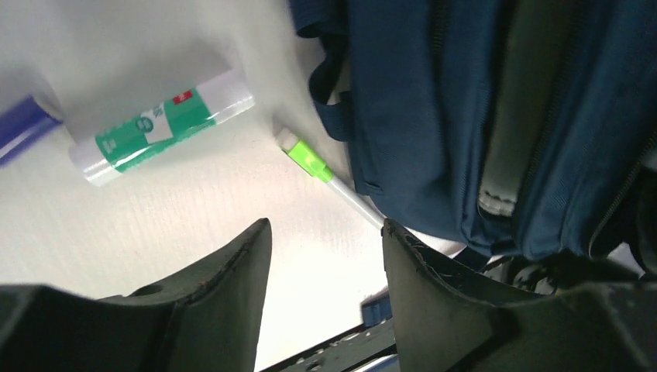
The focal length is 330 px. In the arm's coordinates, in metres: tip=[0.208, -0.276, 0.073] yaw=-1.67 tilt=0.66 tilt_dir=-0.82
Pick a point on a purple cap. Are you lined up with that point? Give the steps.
Purple cap: at (30, 119)
Going straight down, the gripper lands at: (280, 180)
Offset right in the image ≈ -0.105 m
Offset up in the image ≈ 0.050 m
Image right, in the arm's axes = (cos(yaw), sin(yaw)) = (cos(-1.67), sin(-1.67)) = (-0.099, -0.995)
Image up, in the arm's axes = (-sin(yaw), cos(yaw)) = (0.995, -0.099)
Move = offset right × image right + offset up × image up = -0.105 × (-0.099, -0.995) + 0.050 × (0.995, -0.099) = (0.060, 0.100) m
New position = tip + move = (0.208, -0.276) + (0.060, 0.100) = (0.268, -0.176) m
Length of the move = √(0.060² + 0.100²) = 0.117 m
Lined up (within 0.02 m)? 0.117 ≥ 0.02, so no
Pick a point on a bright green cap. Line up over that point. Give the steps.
Bright green cap: at (302, 154)
Going straight down, the gripper lands at: (280, 180)
Offset right in the image ≈ 0.010 m
Offset up in the image ≈ 0.018 m
Image right, in the arm's axes = (cos(yaw), sin(yaw)) = (cos(-1.67), sin(-1.67)) = (-0.099, -0.995)
Image up, in the arm's axes = (-sin(yaw), cos(yaw)) = (0.995, -0.099)
Move = offset right × image right + offset up × image up = 0.010 × (-0.099, -0.995) + 0.018 × (0.995, -0.099) = (0.017, -0.012) m
New position = tip + move = (0.208, -0.276) + (0.017, -0.012) = (0.225, -0.288) m
Length of the move = √(0.017² + (-0.012)²) = 0.021 m
Lined up already (within 0.02 m)? 0.021 ≥ 0.02, so no
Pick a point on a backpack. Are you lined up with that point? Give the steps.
Backpack: at (493, 116)
Going straight down, the gripper lands at: (280, 180)
Offset right in the image ≈ 0.072 m
Offset up in the image ≈ 0.046 m
Image right, in the arm's axes = (cos(yaw), sin(yaw)) = (cos(-1.67), sin(-1.67)) = (-0.099, -0.995)
Image up, in the arm's axes = (-sin(yaw), cos(yaw)) = (0.995, -0.099)
Move = offset right × image right + offset up × image up = 0.072 × (-0.099, -0.995) + 0.046 × (0.995, -0.099) = (0.039, -0.076) m
New position = tip + move = (0.208, -0.276) + (0.039, -0.076) = (0.247, -0.352) m
Length of the move = √(0.039² + (-0.076)²) = 0.085 m
Lined up (within 0.02 m)? 0.085 ≥ 0.02, so no
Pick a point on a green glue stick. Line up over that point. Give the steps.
Green glue stick: at (204, 106)
Going straight down, the gripper lands at: (280, 180)
Offset right in the image ≈ -0.039 m
Offset up in the image ≈ 0.050 m
Image right, in the arm's axes = (cos(yaw), sin(yaw)) = (cos(-1.67), sin(-1.67)) = (-0.099, -0.995)
Image up, in the arm's axes = (-sin(yaw), cos(yaw)) = (0.995, -0.099)
Move = offset right × image right + offset up × image up = -0.039 × (-0.099, -0.995) + 0.050 × (0.995, -0.099) = (0.054, 0.034) m
New position = tip + move = (0.208, -0.276) + (0.054, 0.034) = (0.262, -0.242) m
Length of the move = √(0.054² + 0.034²) = 0.064 m
Lined up already (within 0.02 m)? 0.064 ≥ 0.02, so no
